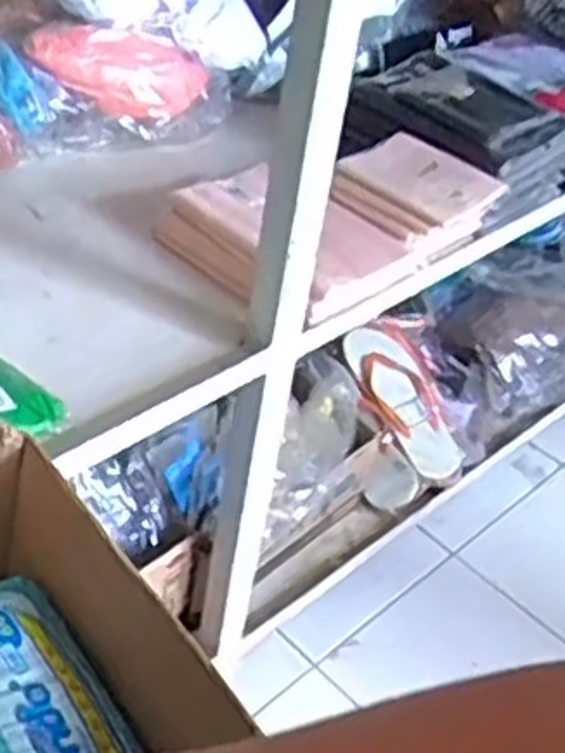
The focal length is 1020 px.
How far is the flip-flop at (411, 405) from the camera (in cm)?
145.3
